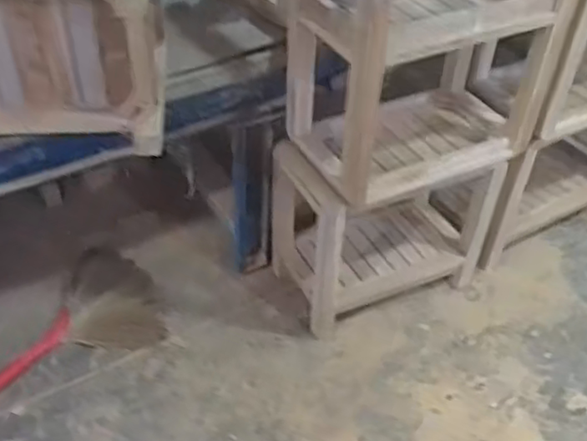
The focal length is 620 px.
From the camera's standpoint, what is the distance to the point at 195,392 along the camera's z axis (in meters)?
1.59

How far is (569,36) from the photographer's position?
1439 millimetres

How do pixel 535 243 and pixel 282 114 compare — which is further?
pixel 535 243

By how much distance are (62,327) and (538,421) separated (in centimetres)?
127.8

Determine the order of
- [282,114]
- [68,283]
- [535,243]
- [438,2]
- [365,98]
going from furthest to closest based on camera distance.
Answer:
1. [535,243]
2. [68,283]
3. [282,114]
4. [438,2]
5. [365,98]

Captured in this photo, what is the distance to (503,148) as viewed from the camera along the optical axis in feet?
5.14

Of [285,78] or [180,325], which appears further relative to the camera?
[180,325]

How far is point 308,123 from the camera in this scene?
1.53 m

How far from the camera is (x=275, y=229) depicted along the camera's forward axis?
1.82 m

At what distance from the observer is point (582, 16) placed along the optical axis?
1426mm

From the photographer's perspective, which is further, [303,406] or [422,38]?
[303,406]

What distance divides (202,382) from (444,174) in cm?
81.8

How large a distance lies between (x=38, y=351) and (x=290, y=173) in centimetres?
83.5

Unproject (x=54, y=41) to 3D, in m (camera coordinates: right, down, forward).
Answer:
(-0.441, -0.324, 1.182)

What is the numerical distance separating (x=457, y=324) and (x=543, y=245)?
1.531 feet

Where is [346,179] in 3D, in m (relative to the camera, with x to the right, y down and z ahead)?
(0.111, -0.084, 1.363)

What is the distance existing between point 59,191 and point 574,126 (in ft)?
5.36

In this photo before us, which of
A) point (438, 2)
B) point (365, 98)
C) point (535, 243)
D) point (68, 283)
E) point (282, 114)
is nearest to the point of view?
point (365, 98)

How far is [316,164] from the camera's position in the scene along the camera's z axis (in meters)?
1.51

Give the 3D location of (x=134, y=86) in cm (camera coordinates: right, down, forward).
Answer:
(-30.8, -25.4, 123.6)

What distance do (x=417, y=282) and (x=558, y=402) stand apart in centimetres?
48.9

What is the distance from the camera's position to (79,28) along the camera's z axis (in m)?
1.17

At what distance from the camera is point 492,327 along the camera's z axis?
1738 millimetres
